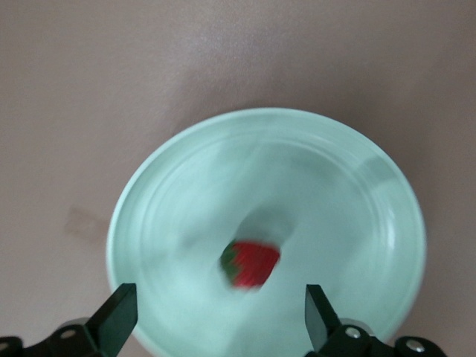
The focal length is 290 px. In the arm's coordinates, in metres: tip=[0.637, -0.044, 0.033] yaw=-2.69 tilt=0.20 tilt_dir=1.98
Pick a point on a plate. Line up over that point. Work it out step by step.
Plate: at (288, 178)
Going straight down, the gripper lands at: (223, 275)
Offset right in the image ≈ 0.042 m
Offset up in the image ≈ 0.055 m
Image right, in the arm's axes = (cos(yaw), sin(yaw)) = (cos(-2.69), sin(-2.69)) = (-0.900, -0.436)
Image up, in the arm's axes = (-sin(yaw), cos(yaw)) = (0.436, -0.900)
Move = offset right × image right + offset up × image up = 0.042 × (-0.900, -0.436) + 0.055 × (0.436, -0.900) = (-0.014, -0.068) m
Target = tip + move = (0.637, -0.044) + (-0.014, -0.068) = (0.623, -0.112) m
Length of the move = √((-0.014)² + (-0.068)²) = 0.069 m
Lined up before the move (within 0.02 m)? 0.069 ≥ 0.02, so no
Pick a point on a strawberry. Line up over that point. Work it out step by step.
Strawberry: at (248, 262)
Going straight down, the gripper lands at: (223, 275)
Offset right in the image ≈ 0.016 m
Offset up in the image ≈ 0.010 m
Image right, in the arm's axes = (cos(yaw), sin(yaw)) = (cos(-2.69), sin(-2.69)) = (-0.900, -0.436)
Image up, in the arm's axes = (-sin(yaw), cos(yaw)) = (0.436, -0.900)
Move = offset right × image right + offset up × image up = 0.016 × (-0.900, -0.436) + 0.010 × (0.436, -0.900) = (-0.010, -0.016) m
Target = tip + move = (0.637, -0.044) + (-0.010, -0.016) = (0.627, -0.060) m
Length of the move = √((-0.010)² + (-0.016)²) = 0.019 m
Lined up before the move (within 0.02 m)? 0.019 < 0.02, so yes
